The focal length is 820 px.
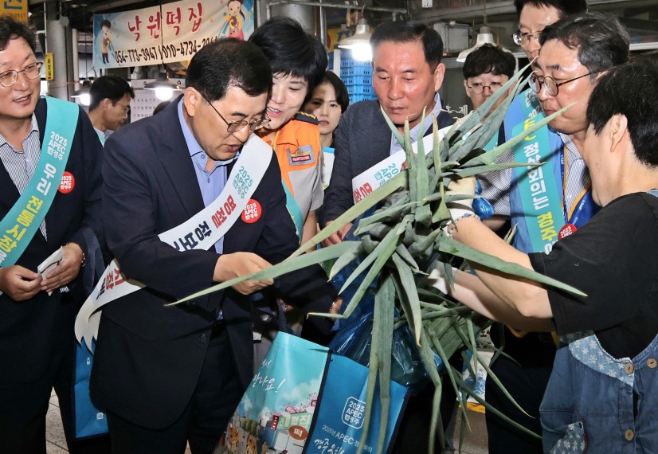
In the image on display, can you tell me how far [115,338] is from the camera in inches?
84.2

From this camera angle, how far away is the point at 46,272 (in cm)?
237

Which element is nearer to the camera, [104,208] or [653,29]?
[104,208]

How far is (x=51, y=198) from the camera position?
2.41 metres

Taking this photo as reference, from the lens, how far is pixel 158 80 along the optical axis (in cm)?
912

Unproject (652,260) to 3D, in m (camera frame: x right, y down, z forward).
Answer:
(0.54, 0.05, 1.37)

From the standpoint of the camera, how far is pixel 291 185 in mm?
2726

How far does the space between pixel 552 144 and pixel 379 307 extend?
2.64 feet

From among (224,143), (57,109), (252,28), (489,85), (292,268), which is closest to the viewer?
(292,268)

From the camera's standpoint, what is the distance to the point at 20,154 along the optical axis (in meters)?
2.44

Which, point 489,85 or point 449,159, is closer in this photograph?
point 449,159

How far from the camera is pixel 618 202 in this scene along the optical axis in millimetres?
1404

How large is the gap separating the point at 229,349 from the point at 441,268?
0.80 m

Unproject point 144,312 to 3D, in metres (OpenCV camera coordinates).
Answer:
(-0.47, 0.22, 2.09)

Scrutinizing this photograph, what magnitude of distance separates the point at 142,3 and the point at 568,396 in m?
8.44

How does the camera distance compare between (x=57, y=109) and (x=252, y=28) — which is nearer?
(x=57, y=109)

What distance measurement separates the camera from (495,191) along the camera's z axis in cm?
217

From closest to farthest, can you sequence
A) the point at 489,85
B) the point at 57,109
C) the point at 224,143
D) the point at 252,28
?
the point at 224,143 < the point at 57,109 < the point at 489,85 < the point at 252,28

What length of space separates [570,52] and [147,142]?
3.36 feet

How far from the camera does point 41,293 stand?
8.02 ft

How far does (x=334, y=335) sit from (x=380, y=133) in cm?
64

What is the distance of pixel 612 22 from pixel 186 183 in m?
1.09

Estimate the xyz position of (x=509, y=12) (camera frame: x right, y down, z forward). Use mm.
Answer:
(1713, -2038, 7856)
